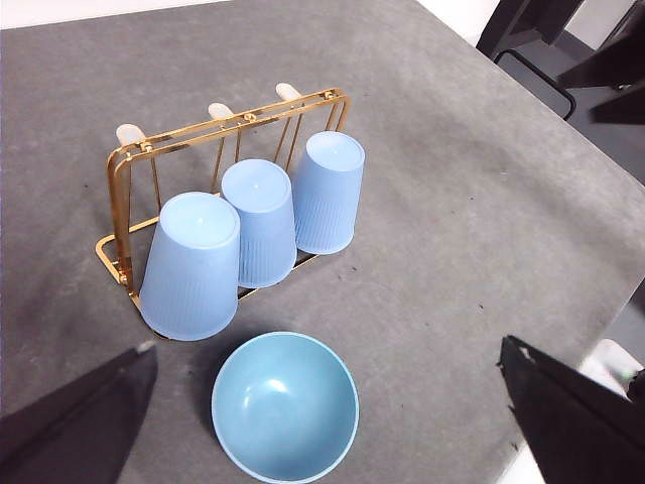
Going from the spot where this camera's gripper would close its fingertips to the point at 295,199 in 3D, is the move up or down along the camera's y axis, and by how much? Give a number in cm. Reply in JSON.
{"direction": "up", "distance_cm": 7.3}

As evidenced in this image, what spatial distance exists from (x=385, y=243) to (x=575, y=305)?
277 millimetres

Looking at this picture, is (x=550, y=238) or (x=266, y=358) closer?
(x=266, y=358)

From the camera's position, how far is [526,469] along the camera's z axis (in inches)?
18.24

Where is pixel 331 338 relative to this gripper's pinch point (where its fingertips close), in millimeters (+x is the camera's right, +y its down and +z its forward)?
(0, 72, 362)

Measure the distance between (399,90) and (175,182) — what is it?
17.79 inches

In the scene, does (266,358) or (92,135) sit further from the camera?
(92,135)

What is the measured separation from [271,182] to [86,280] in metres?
0.21

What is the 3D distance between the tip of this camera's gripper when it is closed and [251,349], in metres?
0.30

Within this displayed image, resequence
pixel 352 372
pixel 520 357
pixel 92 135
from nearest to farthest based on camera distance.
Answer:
1. pixel 520 357
2. pixel 352 372
3. pixel 92 135

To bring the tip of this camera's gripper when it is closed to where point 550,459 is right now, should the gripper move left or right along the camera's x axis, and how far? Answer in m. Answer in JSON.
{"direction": "right", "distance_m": 0.046}

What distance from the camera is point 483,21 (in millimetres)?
1512

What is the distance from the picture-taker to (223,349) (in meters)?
0.44

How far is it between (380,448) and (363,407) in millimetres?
39

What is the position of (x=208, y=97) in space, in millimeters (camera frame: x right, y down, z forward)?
(-173, -206, 651)

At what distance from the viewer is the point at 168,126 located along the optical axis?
1.953 ft

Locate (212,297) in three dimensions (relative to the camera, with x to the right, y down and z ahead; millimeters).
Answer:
(-94, 44, 367)

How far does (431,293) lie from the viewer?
1.842 ft

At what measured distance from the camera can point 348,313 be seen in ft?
1.67

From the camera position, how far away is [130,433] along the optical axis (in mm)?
108

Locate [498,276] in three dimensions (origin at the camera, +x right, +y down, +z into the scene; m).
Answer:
(0.224, 0.046, 0.611)

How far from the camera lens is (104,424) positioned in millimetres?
98

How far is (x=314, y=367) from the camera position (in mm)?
425

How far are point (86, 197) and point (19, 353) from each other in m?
0.18

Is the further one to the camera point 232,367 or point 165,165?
point 165,165

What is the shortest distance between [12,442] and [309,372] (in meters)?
0.36

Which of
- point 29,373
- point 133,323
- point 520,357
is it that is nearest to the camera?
point 520,357
